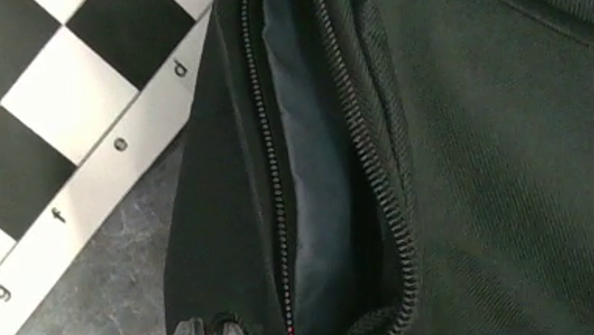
1. Estimate depth: the spot at pixel <81, 52>. A rough figure will do.
About 251 millimeters
2. What is the depth value of the spot at pixel <343, 66>? A rough figure will do.
About 184 millimeters
3. closer one? the spot at pixel <480, 133> / the spot at pixel <290, 120>
The spot at pixel <290, 120>
